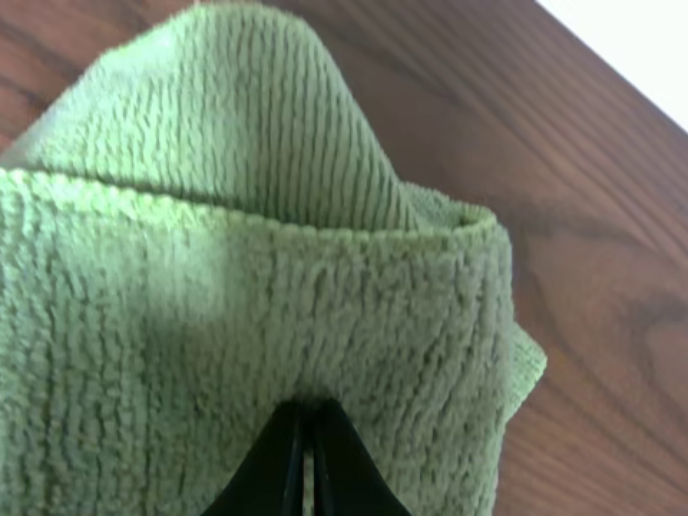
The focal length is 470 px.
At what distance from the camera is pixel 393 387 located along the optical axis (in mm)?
87

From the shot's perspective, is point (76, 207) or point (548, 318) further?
point (548, 318)

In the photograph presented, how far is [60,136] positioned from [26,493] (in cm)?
6.1

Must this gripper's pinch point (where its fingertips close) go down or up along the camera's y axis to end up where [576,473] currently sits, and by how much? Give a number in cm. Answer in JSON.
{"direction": "down", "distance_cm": 6.5}

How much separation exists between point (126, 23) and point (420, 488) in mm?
166

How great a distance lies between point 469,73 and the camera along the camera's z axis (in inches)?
8.01

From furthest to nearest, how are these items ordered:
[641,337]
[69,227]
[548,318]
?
[641,337], [548,318], [69,227]

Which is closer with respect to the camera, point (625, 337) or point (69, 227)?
point (69, 227)

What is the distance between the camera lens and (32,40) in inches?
5.61

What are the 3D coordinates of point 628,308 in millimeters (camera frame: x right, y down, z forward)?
(136, 24, 234)

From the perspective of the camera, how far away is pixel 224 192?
0.080 meters

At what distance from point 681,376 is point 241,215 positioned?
10.21 inches

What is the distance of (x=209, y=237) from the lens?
76 millimetres

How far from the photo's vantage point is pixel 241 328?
7.9cm

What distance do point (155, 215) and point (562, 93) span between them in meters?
0.208

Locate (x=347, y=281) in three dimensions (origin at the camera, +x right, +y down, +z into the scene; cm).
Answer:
(0.0, 0.4, 8.0)

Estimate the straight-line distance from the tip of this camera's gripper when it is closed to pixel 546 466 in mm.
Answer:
167

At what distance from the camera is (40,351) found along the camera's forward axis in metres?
0.072

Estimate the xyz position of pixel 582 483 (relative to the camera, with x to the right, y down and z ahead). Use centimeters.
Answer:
(10.9, 10.4, 22.2)

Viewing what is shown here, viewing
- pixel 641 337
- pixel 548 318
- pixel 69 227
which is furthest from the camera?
pixel 641 337

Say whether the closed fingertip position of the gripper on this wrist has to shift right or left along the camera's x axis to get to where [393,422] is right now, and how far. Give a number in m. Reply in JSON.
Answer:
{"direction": "right", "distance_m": 0.018}

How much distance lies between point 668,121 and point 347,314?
0.804ft

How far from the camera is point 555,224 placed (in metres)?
0.219

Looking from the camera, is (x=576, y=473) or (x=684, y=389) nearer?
(x=576, y=473)

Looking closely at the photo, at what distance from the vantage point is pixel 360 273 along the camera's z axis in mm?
79

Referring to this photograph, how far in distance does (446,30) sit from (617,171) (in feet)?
0.354

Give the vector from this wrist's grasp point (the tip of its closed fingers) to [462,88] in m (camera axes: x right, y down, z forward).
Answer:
(0.059, -0.106, 0.107)
